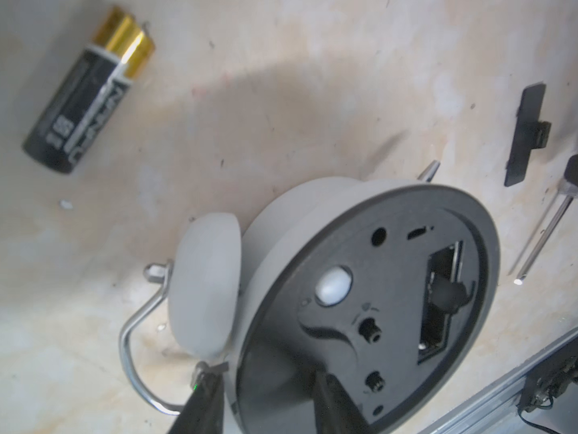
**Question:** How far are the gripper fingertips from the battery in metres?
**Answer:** approximately 0.102 meters

